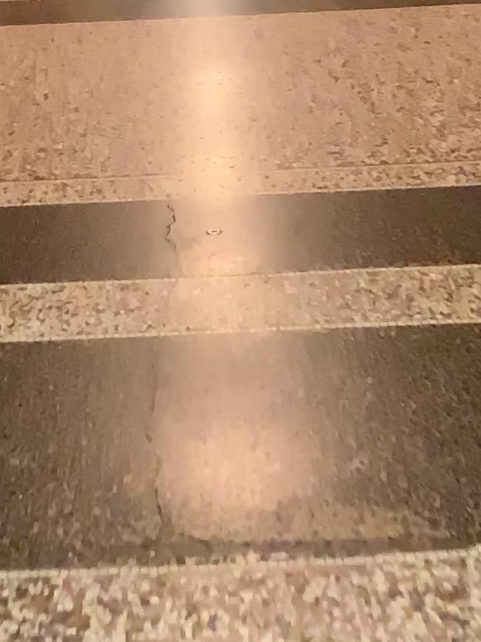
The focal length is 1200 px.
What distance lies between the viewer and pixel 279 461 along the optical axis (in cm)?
217

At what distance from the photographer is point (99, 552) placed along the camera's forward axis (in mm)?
1974

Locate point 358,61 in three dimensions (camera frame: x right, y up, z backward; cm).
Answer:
(45, 97, -444)

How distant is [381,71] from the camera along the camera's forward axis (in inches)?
169

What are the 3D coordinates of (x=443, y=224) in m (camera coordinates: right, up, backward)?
(0.52, 0.25, -3.09)

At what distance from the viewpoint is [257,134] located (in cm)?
375

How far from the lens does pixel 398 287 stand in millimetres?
2787

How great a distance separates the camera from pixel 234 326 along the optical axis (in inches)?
105

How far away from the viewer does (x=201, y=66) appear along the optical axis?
443cm

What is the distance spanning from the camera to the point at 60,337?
2.63 m

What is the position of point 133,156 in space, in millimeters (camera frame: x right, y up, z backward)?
(-324, 494, -3599)

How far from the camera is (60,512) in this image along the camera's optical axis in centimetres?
206
